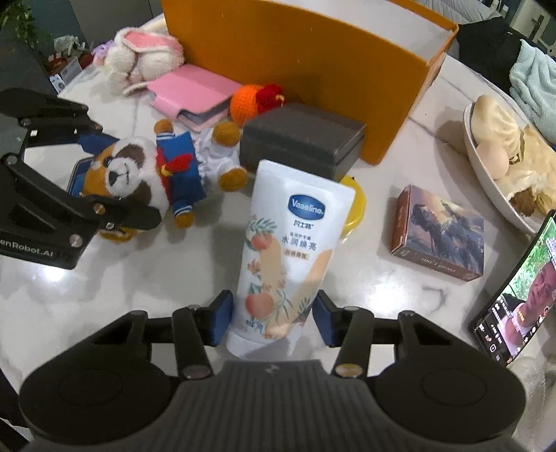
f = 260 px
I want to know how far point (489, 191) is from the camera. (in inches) 7.4 inches.
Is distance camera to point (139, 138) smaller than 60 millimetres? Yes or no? No.
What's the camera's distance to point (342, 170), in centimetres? 16.7 centimetres.
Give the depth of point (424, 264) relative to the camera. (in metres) 0.183 metres.
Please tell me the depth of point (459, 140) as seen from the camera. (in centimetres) 24.6 centimetres.
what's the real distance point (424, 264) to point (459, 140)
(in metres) 0.188 metres.
